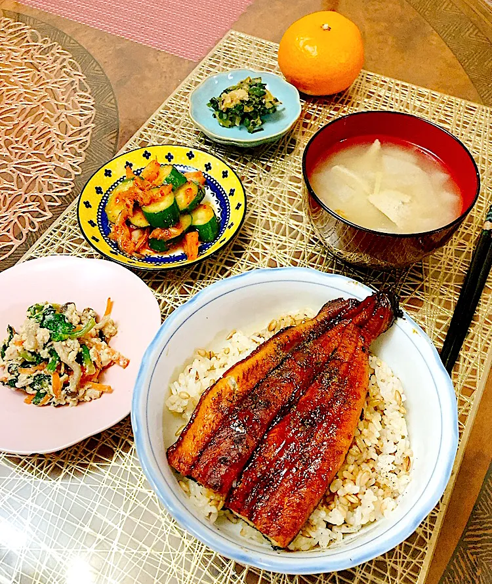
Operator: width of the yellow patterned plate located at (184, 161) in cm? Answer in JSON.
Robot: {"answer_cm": 12.4}
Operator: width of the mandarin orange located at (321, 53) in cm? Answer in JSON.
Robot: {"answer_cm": 6.9}
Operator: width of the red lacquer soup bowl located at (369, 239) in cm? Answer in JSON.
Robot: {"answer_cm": 11.3}
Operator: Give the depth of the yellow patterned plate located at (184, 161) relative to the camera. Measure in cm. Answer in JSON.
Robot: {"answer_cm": 61.2}
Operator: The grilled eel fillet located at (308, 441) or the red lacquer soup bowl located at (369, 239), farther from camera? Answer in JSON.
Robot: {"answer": "red lacquer soup bowl"}
